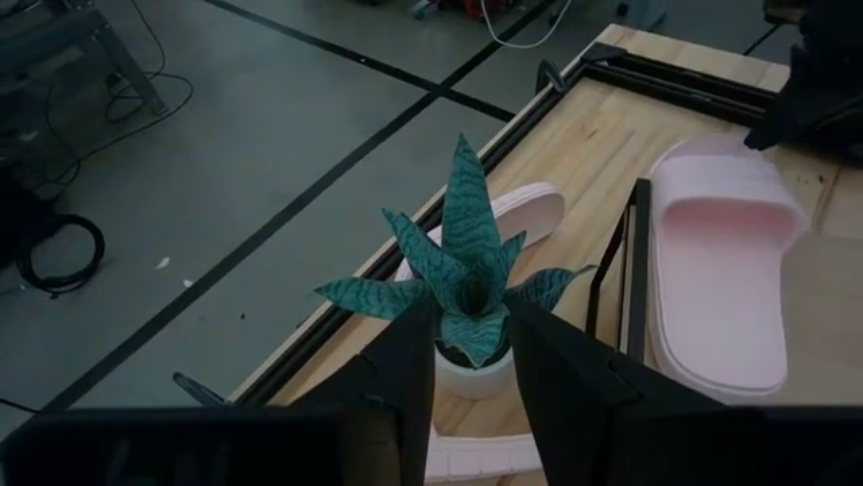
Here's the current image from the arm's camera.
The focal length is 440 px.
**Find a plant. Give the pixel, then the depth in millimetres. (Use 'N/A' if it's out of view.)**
column 459, row 292, 360mm

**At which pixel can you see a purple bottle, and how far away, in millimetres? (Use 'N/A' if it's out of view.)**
N/A

